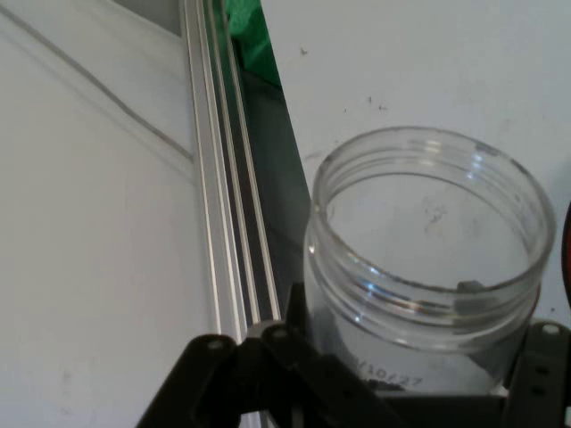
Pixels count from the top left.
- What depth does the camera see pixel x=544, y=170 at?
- About 33.2 centimetres.
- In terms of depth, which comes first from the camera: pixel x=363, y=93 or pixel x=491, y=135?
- Pixel x=491, y=135 is nearer.
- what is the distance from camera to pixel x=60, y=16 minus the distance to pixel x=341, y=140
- About 25.3 centimetres.
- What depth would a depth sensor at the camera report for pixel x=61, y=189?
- Close to 59.2 centimetres.
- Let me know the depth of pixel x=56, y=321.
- Roughly 50.5 centimetres from the viewpoint.
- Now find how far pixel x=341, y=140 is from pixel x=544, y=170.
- Roughly 19.3 centimetres in a straight line.
